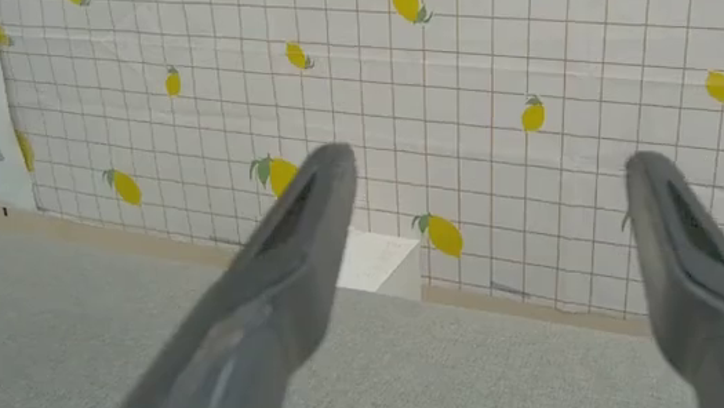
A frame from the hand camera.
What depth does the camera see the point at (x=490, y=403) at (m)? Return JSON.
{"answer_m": 0.379}
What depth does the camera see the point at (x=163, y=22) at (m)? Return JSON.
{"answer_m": 1.103}
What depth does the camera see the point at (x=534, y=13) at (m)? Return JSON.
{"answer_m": 0.829}
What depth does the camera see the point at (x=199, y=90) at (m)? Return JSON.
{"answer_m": 1.124}
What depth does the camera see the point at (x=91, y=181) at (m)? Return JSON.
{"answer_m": 1.321}
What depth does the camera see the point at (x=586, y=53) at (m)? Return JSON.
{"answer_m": 0.816}
